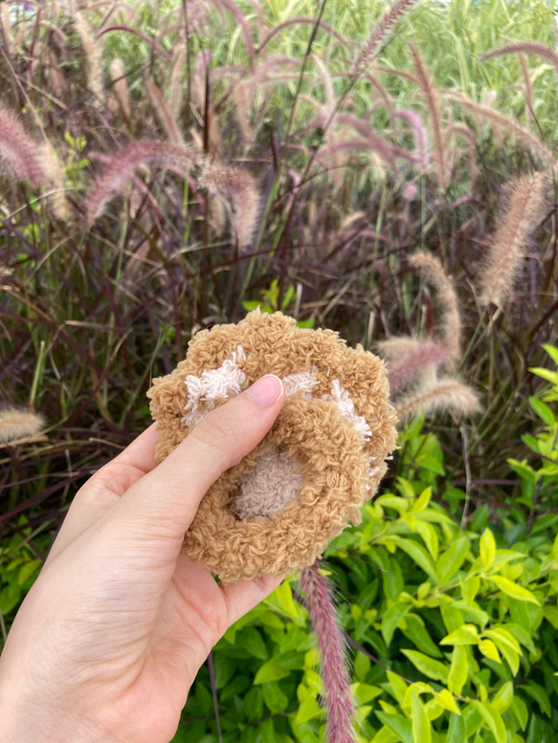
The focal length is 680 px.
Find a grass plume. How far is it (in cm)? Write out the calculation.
Position in the image: (433, 112)
Endpoints: (412, 44), (444, 185)
Size in the image = √((444 − 412)² + (185 − 44)²) = 145 px
Actual size ≈ 18.0 cm
Depth = focal length × actual size / size in the image = 680 × 18.0 / 145 = 84.4 cm
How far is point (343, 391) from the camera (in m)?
0.475
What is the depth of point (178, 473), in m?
0.440
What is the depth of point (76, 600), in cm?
45.9
